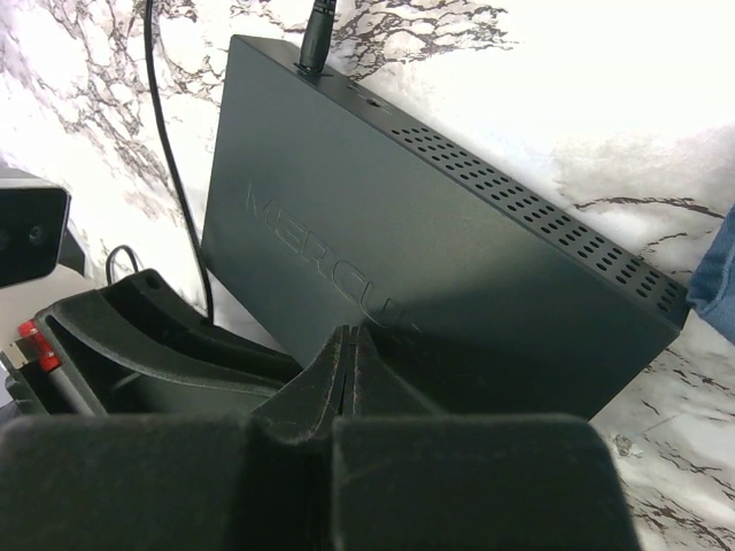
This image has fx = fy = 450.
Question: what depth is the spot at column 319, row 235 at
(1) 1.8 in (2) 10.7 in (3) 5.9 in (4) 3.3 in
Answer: (3) 5.9 in

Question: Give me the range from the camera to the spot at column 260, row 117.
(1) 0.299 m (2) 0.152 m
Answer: (2) 0.152 m

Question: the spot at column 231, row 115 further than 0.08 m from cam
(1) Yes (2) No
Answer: (1) Yes

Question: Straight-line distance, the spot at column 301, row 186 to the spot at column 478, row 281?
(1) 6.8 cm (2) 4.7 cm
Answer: (1) 6.8 cm

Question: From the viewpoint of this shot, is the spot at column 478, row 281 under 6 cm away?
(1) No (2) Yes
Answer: (1) No

